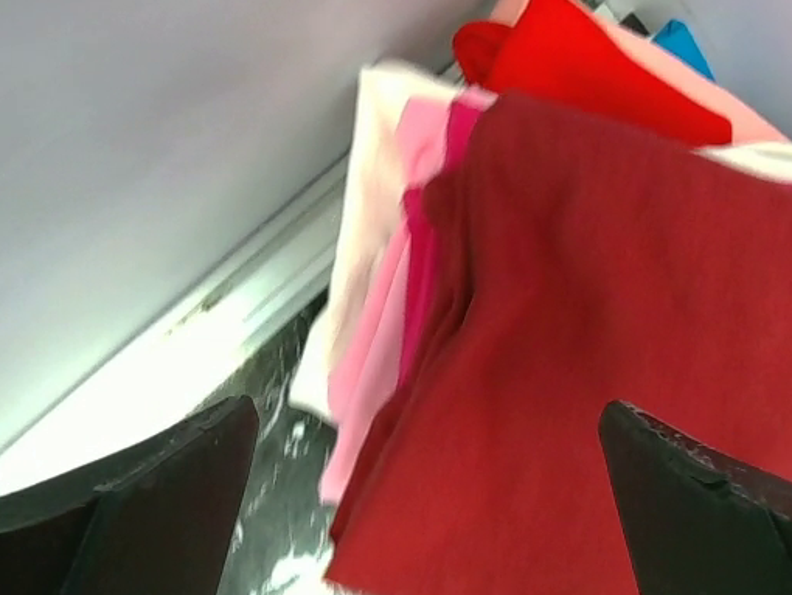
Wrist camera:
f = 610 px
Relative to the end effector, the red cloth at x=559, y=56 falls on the right.
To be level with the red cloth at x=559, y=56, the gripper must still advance 202 millimeters.
